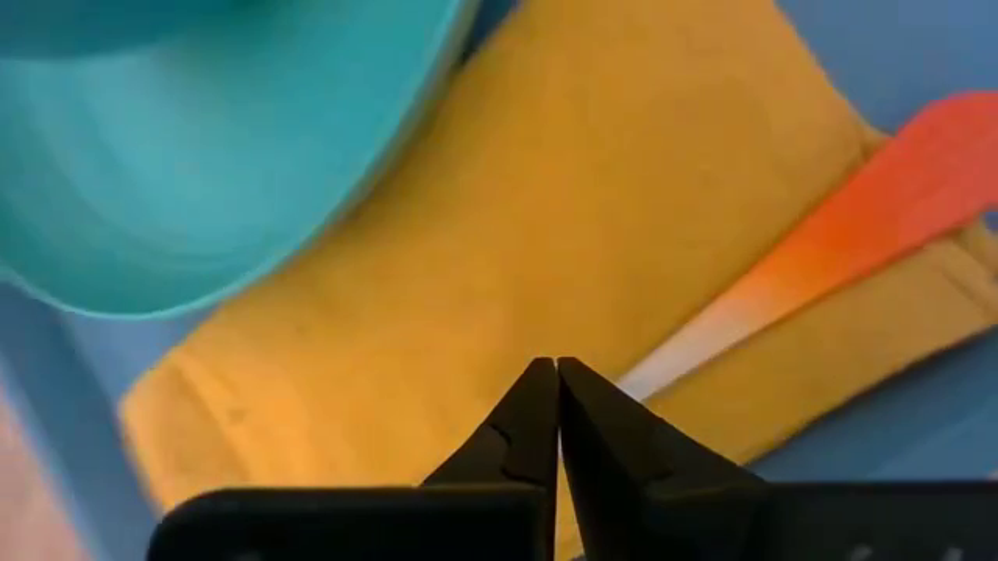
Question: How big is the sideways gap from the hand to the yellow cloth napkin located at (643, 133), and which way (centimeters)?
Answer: right 2.0cm

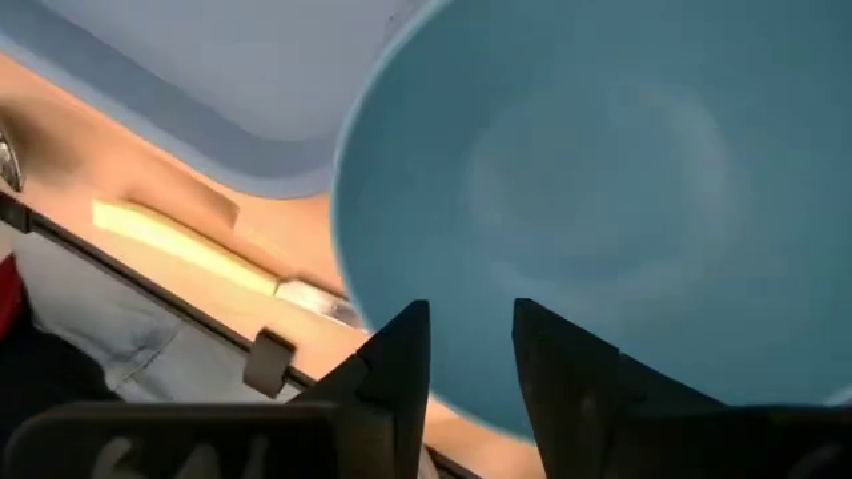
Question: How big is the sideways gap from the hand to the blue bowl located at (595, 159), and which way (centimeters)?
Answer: right 5.4cm

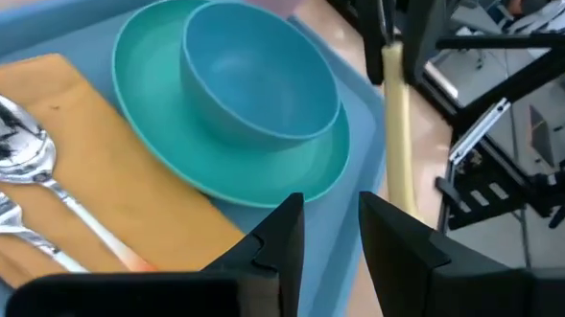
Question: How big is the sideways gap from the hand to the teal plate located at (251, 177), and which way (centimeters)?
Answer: left 5.7cm

